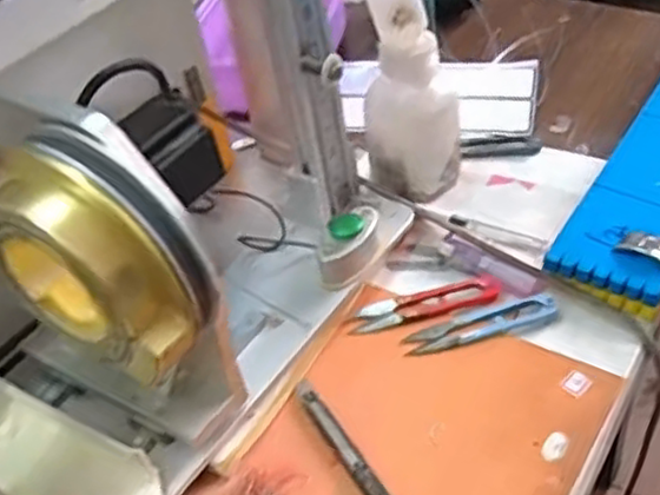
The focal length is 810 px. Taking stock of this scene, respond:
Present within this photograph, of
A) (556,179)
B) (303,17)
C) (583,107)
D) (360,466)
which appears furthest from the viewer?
(583,107)

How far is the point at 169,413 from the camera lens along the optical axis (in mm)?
456

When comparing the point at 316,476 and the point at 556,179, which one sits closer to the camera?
the point at 316,476

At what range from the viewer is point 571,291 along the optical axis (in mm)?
520

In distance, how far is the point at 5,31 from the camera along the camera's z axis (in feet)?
1.491

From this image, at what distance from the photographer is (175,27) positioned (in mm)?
579

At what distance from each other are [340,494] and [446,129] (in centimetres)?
28.2

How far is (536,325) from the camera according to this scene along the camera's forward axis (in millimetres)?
507

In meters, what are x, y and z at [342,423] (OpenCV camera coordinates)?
(0.008, 0.104, 0.472)

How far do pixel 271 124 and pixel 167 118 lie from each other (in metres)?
0.098

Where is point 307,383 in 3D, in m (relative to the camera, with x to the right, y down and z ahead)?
(-0.013, 0.084, 0.498)

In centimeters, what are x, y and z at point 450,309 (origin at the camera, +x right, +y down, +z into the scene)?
(8.1, 4.1, 52.9)

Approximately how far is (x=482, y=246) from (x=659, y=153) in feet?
0.518

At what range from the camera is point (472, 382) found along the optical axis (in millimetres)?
485

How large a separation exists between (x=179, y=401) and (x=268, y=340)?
0.075 metres

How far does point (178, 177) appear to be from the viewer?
53.6 cm

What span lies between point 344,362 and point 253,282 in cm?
8.8

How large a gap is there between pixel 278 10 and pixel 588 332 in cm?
27.3

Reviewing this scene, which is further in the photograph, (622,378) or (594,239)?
(594,239)

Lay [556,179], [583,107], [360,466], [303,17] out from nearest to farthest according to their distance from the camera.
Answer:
[360,466], [303,17], [556,179], [583,107]

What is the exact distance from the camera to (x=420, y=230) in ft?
1.947

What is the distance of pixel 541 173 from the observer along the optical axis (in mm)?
629

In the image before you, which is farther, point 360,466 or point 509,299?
point 509,299
